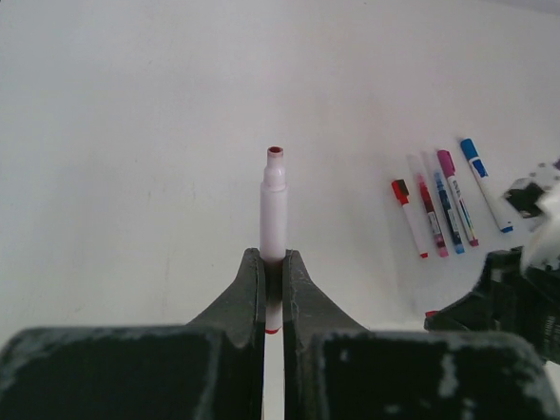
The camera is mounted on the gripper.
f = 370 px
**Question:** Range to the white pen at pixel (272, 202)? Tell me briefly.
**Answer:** Maybe 11.4cm.

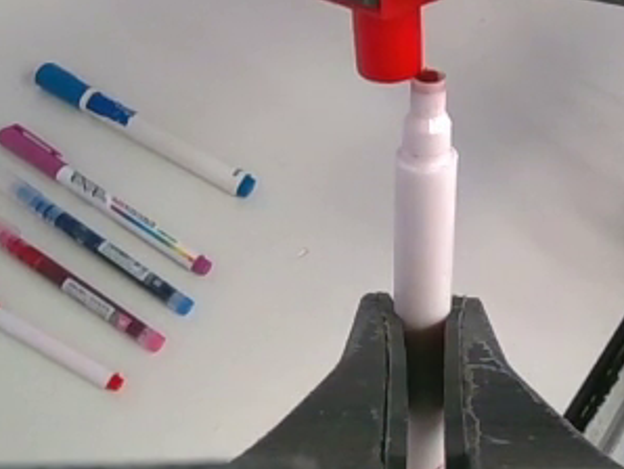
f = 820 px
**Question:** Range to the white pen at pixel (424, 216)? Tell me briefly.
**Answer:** Maybe 11.4cm.

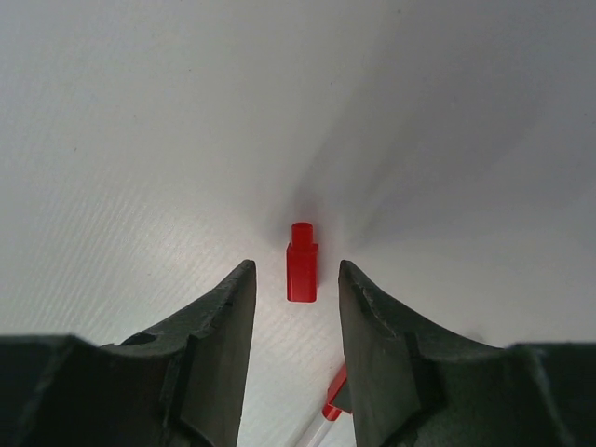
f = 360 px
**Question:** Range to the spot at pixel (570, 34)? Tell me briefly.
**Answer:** Maybe 12.4cm.

